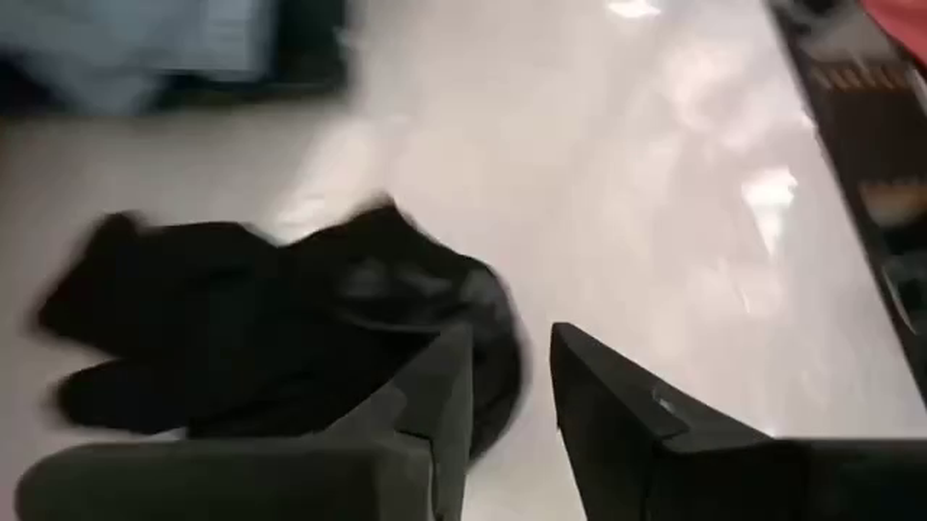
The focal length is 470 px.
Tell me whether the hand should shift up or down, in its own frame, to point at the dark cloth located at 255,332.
Down.

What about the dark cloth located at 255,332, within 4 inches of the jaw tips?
No.

